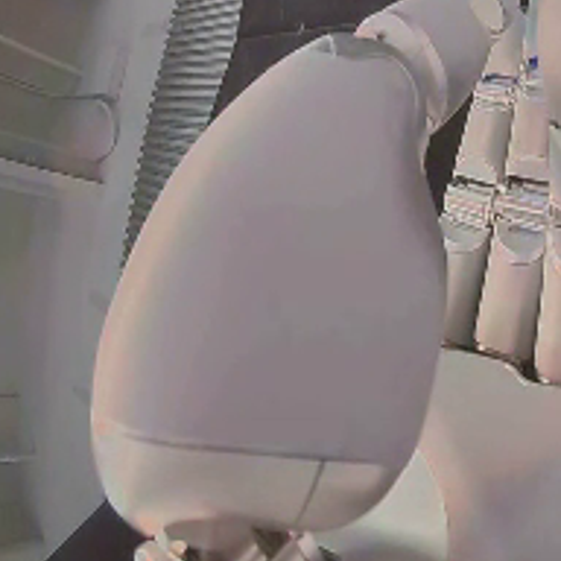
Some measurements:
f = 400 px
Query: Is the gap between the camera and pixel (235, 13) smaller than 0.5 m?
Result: Nope.
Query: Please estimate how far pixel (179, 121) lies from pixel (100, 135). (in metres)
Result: 0.545 m.
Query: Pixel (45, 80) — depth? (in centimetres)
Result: 165.9 cm.
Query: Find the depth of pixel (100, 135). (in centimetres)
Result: 159.6 cm.
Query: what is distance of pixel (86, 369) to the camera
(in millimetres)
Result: 1639 mm.
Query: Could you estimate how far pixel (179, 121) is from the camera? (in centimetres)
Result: 126.6 cm.
